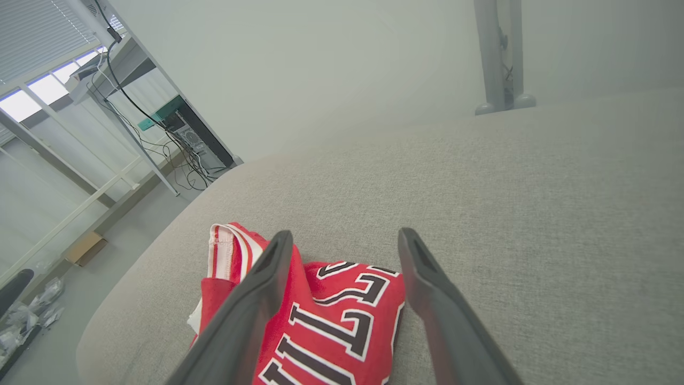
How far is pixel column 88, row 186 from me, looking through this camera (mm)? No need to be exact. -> 1771
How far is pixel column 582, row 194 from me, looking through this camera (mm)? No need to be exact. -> 166
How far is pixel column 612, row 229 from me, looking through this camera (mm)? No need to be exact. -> 143
